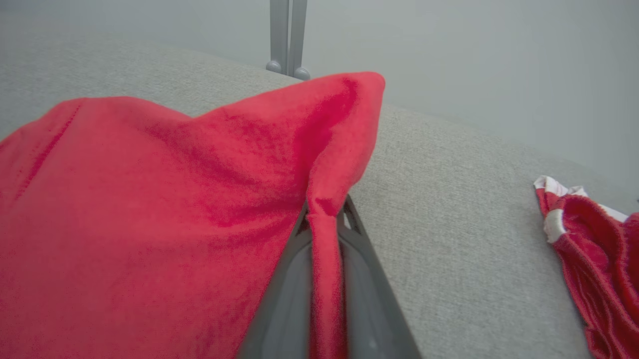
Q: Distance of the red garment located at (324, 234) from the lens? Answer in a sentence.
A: I'd estimate 8.1 cm.
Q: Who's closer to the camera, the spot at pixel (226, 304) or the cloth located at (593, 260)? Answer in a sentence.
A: The spot at pixel (226, 304) is closer to the camera.
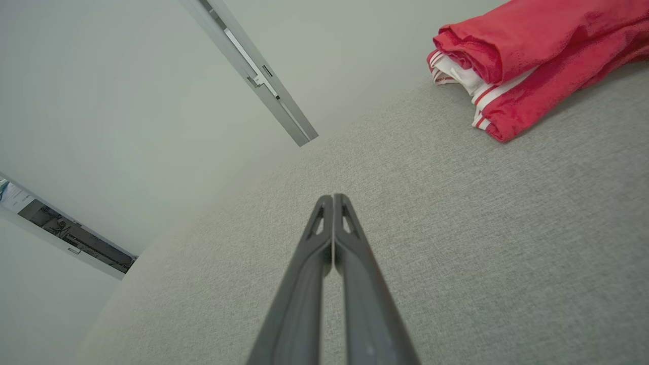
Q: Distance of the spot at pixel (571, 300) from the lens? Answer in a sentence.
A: I'd estimate 13.1 cm.
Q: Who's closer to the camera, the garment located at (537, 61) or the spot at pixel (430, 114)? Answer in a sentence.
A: The garment located at (537, 61) is closer to the camera.
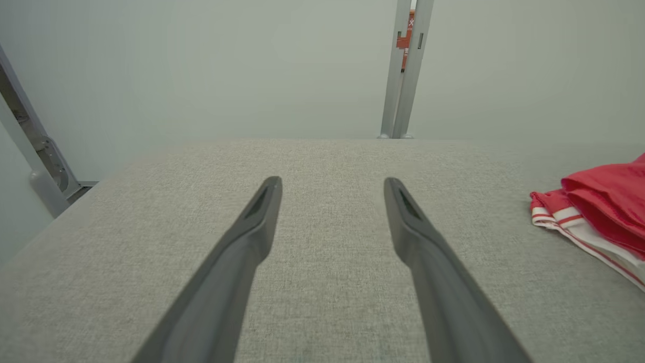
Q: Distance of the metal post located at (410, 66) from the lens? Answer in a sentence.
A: I'd estimate 63.1 cm.
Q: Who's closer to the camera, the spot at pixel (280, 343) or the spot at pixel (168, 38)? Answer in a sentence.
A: The spot at pixel (280, 343) is closer to the camera.
